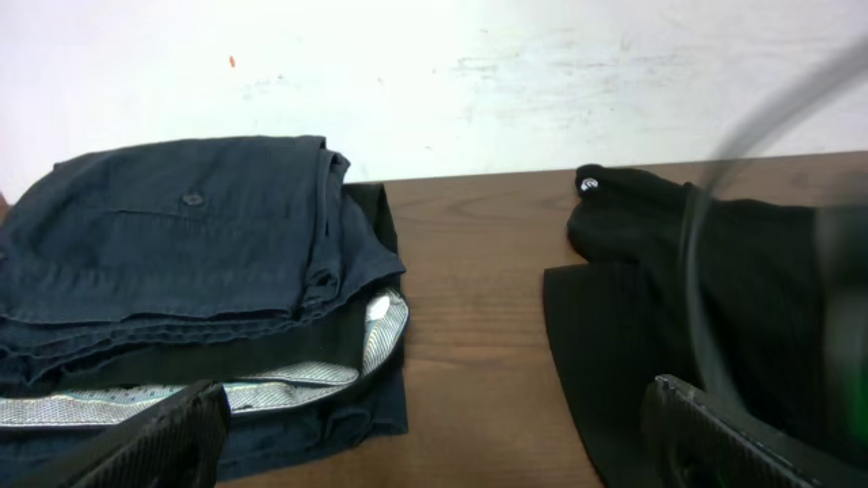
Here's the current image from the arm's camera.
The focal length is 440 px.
Should someone behind the camera, looking the same way, grab the cloth at (x=204, y=251) with their left or right hand if they want to reach across their body?
A) left
B) right
=> B
Which side border of the image, left or right, has more space between it and the cloth at (x=204, y=251)?
A) right
B) left
=> A
